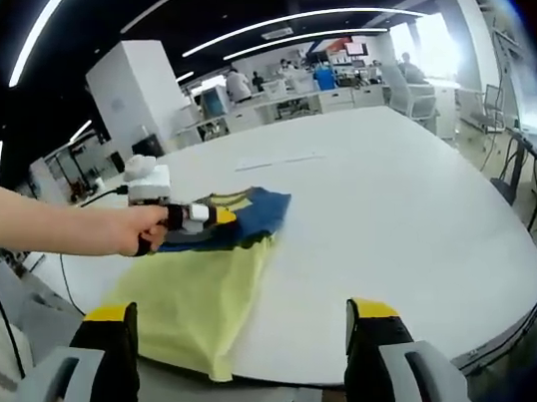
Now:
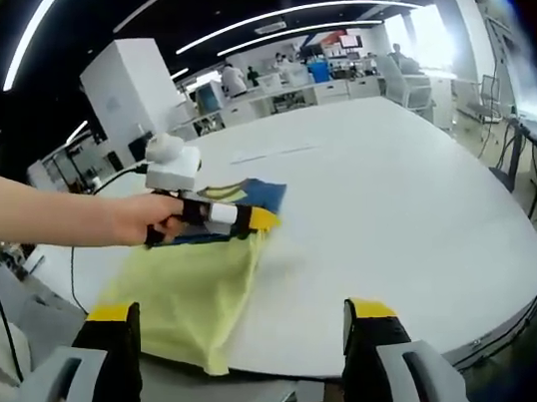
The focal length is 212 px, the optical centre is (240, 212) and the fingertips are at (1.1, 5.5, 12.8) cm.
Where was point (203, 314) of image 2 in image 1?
[206, 321]
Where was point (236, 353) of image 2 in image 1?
[240, 360]
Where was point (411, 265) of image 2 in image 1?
[412, 275]
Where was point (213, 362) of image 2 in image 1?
[217, 368]
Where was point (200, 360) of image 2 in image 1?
[204, 367]
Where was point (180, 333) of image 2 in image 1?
[183, 339]
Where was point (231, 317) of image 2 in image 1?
[235, 325]
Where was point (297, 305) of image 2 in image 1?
[300, 313]
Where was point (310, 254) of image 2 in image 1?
[314, 262]
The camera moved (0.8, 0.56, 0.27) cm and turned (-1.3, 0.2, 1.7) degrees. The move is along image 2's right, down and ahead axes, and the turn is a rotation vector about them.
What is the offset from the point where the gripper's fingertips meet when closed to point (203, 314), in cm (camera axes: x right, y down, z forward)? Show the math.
Match in image 1: (206, 321)
Lens distortion: too large to triangulate
Depth ≈ 25.1 cm
Right of the camera ≈ -4.9 cm
Down from the camera ≈ 13.4 cm
From the fingertips = (right, down, depth) − fingertips = (-4.9, 13.4, 25.1) − (1.1, 5.5, 12.8) = (-6.0, 7.9, 12.3) cm
Would closing now pinch that exact spot? no
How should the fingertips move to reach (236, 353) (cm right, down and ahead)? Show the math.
Match in image 1: (240, 360)
Lens distortion: too large to triangulate
Depth ≈ 20.5 cm
Right of the camera ≈ -0.5 cm
Down from the camera ≈ 16.3 cm
From the fingertips = (right, down, depth) − fingertips = (-0.5, 16.3, 20.5) − (1.1, 5.5, 12.8) = (-1.6, 10.8, 7.7) cm
Would closing now pinch that exact spot? no
